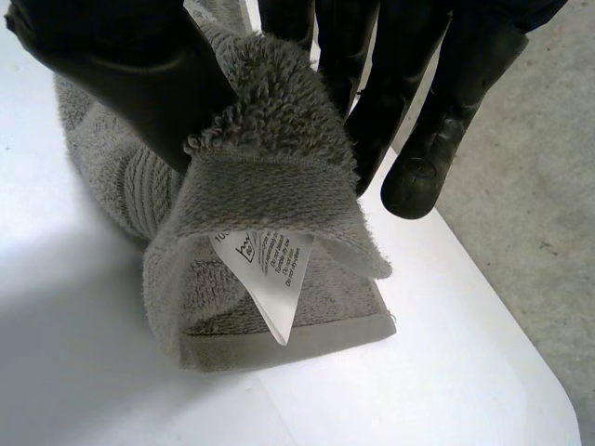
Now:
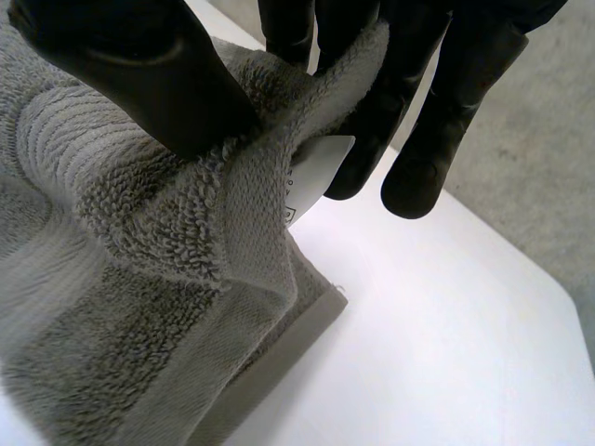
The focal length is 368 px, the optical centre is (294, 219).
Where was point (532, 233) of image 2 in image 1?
[550, 331]
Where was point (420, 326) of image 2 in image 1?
[445, 418]
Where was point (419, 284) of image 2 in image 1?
[447, 368]
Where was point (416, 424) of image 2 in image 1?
out of view
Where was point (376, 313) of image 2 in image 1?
[407, 396]
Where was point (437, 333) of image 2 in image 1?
[460, 429]
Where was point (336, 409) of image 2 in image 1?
out of view
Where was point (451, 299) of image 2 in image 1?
[474, 391]
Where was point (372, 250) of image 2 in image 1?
[407, 319]
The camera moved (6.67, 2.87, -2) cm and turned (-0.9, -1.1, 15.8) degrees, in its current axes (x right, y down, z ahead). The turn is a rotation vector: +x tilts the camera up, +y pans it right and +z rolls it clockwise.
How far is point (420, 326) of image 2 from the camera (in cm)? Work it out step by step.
In image 1: (445, 418)
Lens distortion: small
Corrected for the turn = (445, 418) rotated by (0.9, 1.1, -15.8) degrees = (500, 363)
Shift in x = 500 - 420 = 80 px
Pixels from centre = 500 - 294 = 206 px
Depth = (focal length * move right - pixels from centre * move ahead) / shift = (368 * 6.67 - 206 * (-2)) / 80 = (2454.56 - (-412)) / 80 = 2866.56 / 80 = 35.8 cm
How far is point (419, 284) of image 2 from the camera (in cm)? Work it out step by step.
In image 1: (447, 368)
Lens distortion: small
Corrected for the turn = (447, 368) rotated by (0.9, 1.1, -15.8) degrees = (489, 314)
Shift in x = 489 - 419 = 70 px
Pixels from centre = 489 - 294 = 195 px
Depth = (focal length * move right - pixels from centre * move ahead) / shift = (368 * 6.67 - 195 * (-2)) / 70 = (2454.56 - (-390)) / 70 = 2844.56 / 70 = 40.6 cm
